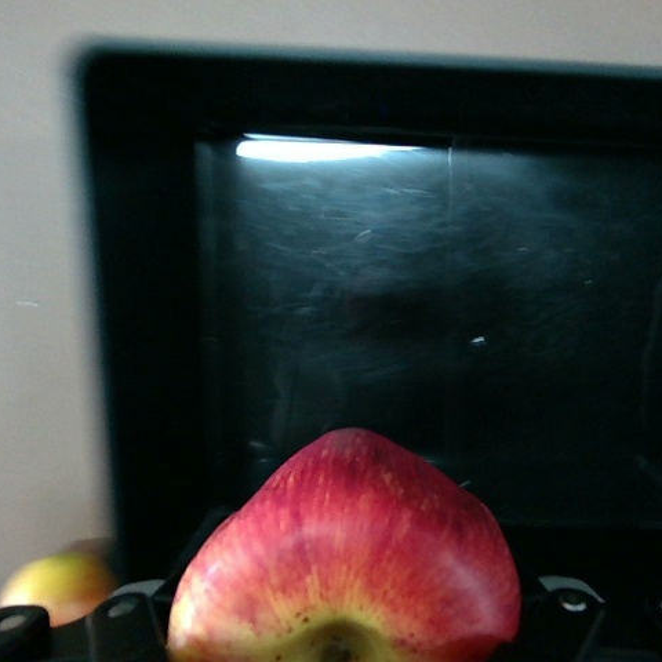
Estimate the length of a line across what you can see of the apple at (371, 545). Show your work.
Physical span ≈ 6.0 cm
Endpoints: (203, 545), (508, 545)
Span in pixels = 508 - 203 = 305 px
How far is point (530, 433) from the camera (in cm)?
30.6
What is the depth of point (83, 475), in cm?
30.8
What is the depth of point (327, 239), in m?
0.28
